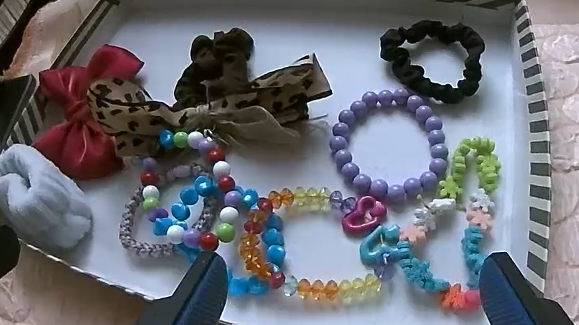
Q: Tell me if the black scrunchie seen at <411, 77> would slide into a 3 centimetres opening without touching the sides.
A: No
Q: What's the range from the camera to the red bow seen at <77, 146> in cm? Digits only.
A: 22.8
